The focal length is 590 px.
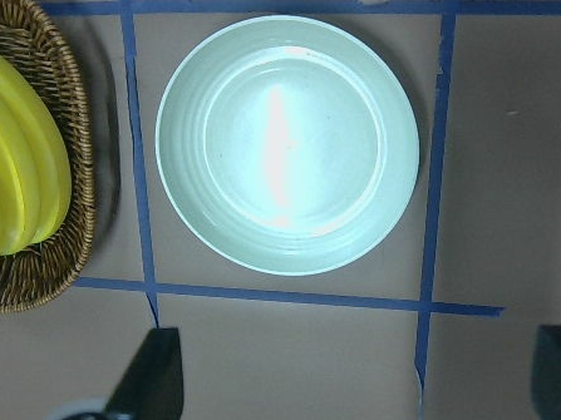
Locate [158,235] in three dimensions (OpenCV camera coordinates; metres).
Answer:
(-0.103, 0.021, 0.504)

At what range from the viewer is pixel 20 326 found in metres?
0.56

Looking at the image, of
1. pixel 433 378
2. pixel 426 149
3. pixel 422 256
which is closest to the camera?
pixel 426 149

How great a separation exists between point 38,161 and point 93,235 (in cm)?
9.3

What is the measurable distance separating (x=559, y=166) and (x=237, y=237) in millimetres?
250

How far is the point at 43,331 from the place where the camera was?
22.16 inches

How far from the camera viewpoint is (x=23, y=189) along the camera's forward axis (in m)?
0.42

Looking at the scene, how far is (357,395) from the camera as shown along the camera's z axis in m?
0.52

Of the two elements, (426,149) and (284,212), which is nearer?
(426,149)

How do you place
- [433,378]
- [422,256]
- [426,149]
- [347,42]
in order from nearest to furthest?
[347,42], [426,149], [422,256], [433,378]

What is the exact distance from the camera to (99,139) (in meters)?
0.48

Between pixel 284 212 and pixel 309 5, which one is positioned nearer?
pixel 309 5

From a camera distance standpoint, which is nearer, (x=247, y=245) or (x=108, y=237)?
(x=247, y=245)

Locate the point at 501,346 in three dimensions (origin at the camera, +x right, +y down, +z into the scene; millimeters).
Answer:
(183, 114, 479)

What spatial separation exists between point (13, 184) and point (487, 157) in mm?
342

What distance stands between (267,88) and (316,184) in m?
0.08

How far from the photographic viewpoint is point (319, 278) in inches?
19.26

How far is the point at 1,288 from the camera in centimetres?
51.9

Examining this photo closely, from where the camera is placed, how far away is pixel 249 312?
51.3cm

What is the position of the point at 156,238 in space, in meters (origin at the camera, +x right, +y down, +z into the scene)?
(-0.105, 0.024, 0.505)

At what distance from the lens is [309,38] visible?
408 mm

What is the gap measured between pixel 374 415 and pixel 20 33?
432 mm

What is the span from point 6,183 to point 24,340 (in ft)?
0.70
